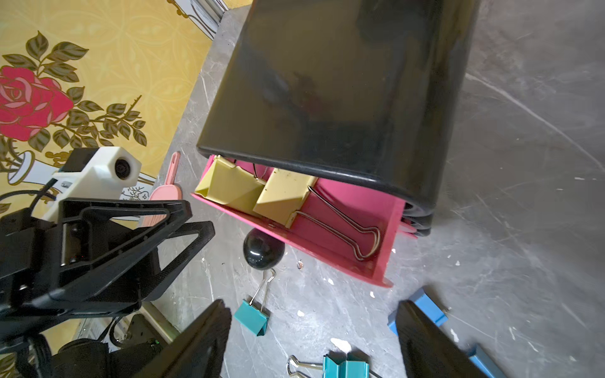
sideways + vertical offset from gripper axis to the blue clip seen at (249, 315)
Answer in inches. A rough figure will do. Left by 4 in, down by 8 in.
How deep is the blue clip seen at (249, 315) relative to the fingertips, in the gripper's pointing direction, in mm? 138 mm.
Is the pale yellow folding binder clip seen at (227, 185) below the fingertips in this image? No.
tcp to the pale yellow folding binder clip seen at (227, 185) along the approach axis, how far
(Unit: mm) 96 mm.
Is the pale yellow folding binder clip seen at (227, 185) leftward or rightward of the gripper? Left.
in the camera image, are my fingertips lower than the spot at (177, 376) No.
